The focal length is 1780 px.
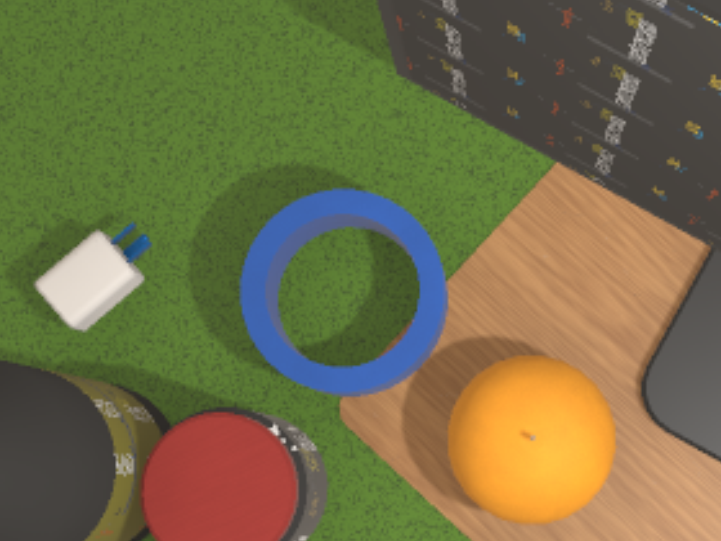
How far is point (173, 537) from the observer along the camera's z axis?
0.804 m

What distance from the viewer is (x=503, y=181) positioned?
0.931 metres

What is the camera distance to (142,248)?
36.17 inches

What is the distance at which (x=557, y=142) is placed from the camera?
78.7 cm

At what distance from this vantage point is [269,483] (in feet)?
2.636

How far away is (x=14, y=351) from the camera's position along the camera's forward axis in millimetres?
942

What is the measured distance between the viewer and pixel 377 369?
2.872 feet

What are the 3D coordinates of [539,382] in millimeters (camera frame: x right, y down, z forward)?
(85, 54, 847)

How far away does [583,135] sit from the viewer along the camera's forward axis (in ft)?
2.427

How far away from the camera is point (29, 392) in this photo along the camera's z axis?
0.696 metres
